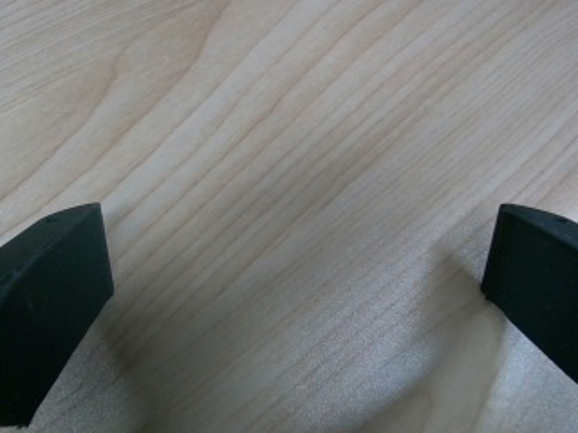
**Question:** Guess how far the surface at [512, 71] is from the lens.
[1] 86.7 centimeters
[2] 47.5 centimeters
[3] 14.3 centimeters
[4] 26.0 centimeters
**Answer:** [3]

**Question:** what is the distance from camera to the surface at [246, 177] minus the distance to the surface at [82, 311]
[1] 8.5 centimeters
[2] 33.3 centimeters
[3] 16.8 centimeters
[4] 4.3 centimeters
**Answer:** [4]

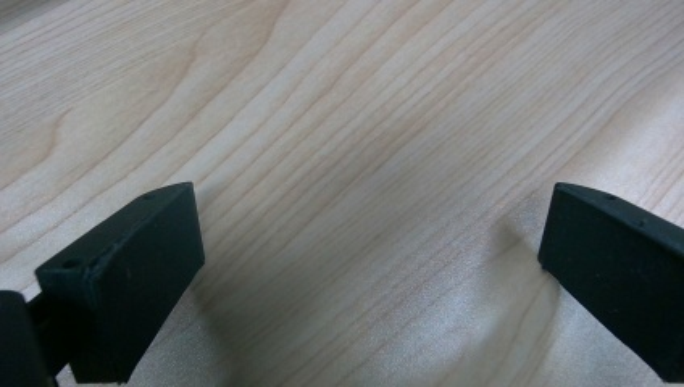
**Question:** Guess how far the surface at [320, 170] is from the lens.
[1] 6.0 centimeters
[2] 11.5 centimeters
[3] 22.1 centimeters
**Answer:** [2]

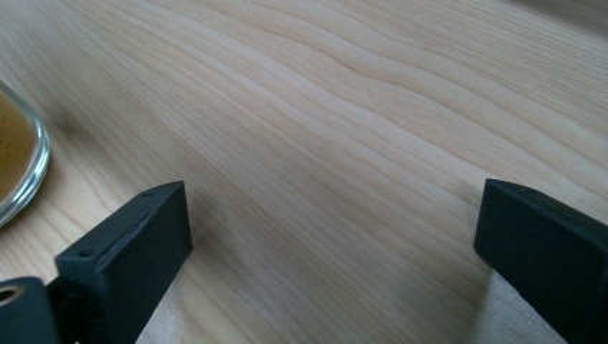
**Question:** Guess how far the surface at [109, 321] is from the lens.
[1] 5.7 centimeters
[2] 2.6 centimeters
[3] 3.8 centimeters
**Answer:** [1]

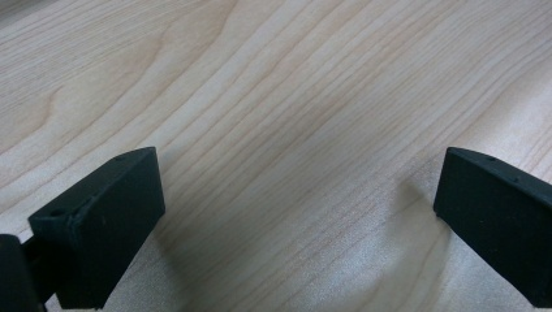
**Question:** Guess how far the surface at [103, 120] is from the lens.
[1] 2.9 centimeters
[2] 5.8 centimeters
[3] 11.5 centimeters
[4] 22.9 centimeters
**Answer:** [3]

